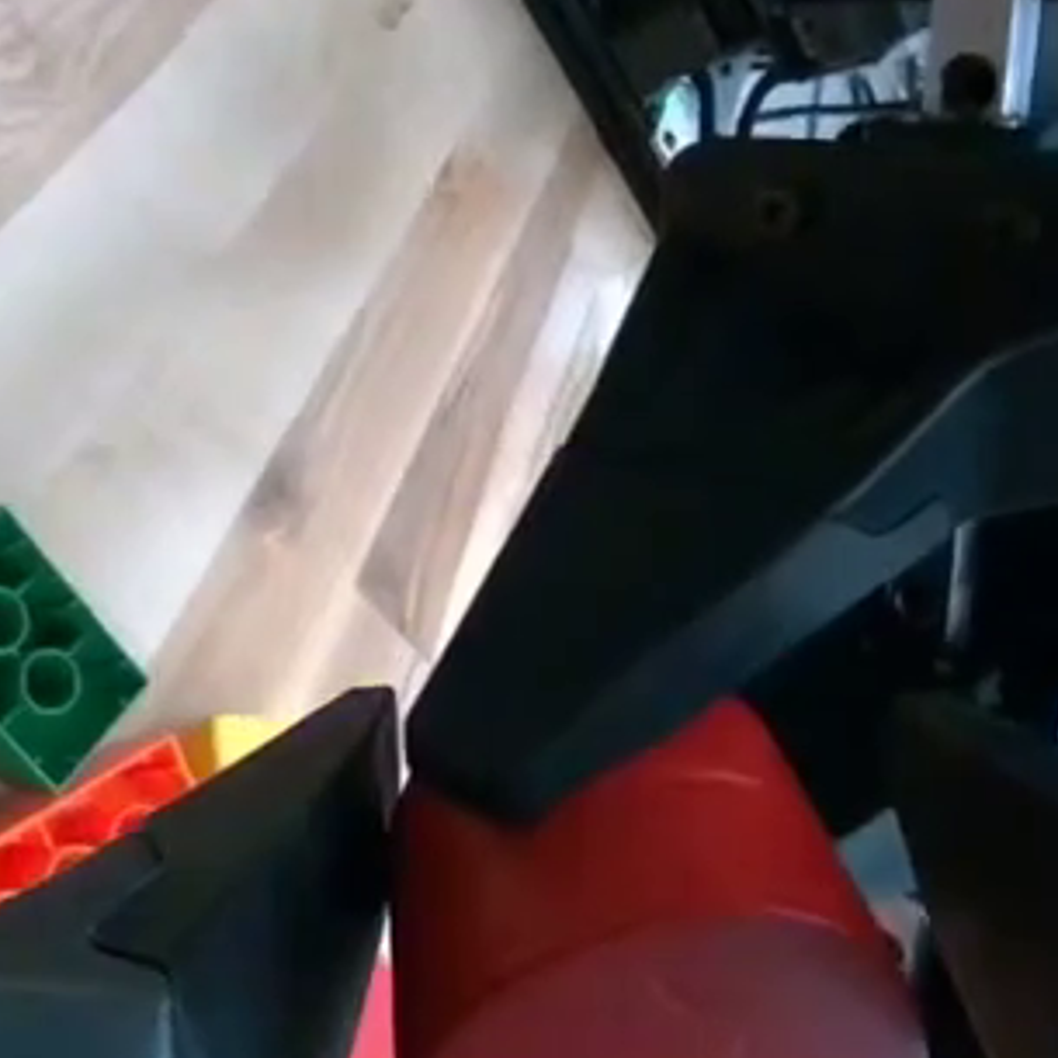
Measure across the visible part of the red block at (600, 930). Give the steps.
True size ≈ 3.4 cm
Edges: (399, 968), (852, 883)
Apparent size = √((852 − 399)² + (968 − 883)²) = 461 px
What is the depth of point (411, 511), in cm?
35.7
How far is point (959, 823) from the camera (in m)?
0.10
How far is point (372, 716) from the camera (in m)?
0.10
